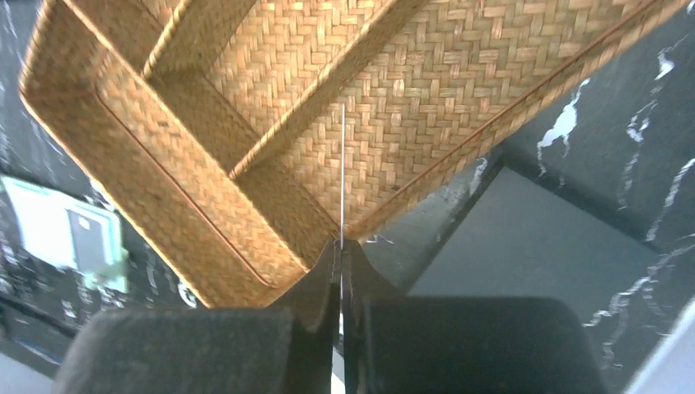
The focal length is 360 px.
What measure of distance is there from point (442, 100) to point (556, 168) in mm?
83

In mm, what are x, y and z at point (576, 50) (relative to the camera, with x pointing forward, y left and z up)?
(193, -125, 82)

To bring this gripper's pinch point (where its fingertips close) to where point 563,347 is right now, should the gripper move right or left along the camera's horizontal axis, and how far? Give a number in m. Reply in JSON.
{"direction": "right", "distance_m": 0.021}

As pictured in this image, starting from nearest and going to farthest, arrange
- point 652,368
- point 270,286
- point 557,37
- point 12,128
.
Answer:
1. point 557,37
2. point 652,368
3. point 270,286
4. point 12,128

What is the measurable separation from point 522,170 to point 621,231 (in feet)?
0.21

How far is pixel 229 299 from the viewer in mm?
296

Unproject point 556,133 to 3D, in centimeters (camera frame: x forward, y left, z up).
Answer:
(21.4, -12.6, 4.1)

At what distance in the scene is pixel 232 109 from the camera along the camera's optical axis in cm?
27.5

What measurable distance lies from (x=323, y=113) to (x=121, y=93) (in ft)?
0.63

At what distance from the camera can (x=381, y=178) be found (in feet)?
0.85

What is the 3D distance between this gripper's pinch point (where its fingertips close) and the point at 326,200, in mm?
134

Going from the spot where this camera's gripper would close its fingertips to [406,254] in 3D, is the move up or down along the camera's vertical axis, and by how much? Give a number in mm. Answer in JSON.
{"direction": "down", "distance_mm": 22}

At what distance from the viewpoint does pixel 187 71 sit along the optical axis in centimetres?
25.4

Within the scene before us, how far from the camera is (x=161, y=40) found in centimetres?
20.9

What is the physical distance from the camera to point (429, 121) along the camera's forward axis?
23.3cm

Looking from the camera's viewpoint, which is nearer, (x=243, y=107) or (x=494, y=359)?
(x=494, y=359)

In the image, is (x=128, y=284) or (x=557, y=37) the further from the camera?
(x=128, y=284)

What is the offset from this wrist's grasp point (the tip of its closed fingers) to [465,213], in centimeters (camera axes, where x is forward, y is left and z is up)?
(8.2, -7.9, 1.1)

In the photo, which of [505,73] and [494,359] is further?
[505,73]

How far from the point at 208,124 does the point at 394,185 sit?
0.456 feet

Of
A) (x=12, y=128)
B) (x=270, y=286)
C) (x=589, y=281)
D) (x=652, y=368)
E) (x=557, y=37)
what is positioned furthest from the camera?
(x=12, y=128)

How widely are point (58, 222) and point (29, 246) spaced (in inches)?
3.12

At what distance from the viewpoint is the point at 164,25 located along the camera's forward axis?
271mm

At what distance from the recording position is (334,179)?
272 mm

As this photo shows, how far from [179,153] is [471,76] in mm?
246

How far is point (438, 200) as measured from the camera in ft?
0.83

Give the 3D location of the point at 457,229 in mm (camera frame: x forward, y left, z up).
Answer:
(230, -71, -19)
